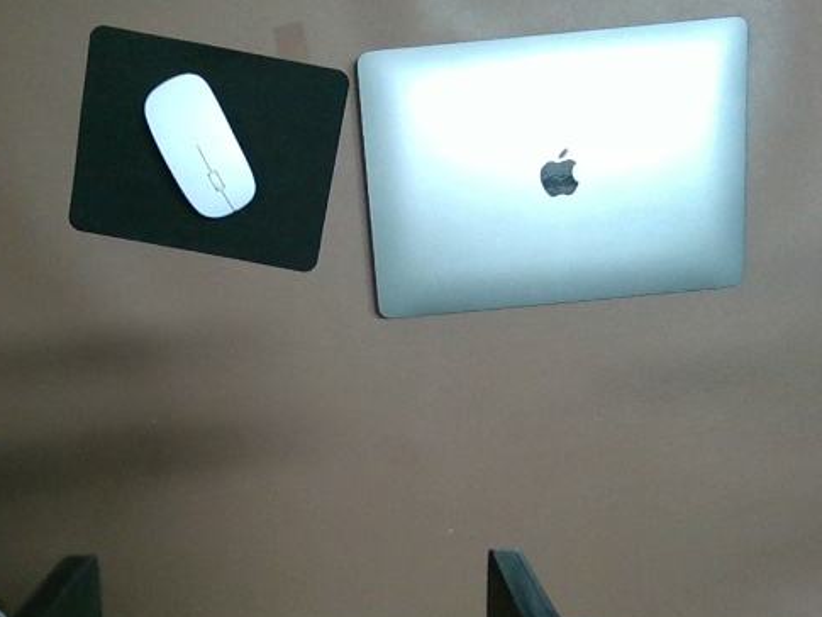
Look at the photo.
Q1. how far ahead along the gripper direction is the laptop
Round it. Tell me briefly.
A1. About 37cm.

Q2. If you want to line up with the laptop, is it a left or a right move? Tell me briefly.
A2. Right, no doubt.

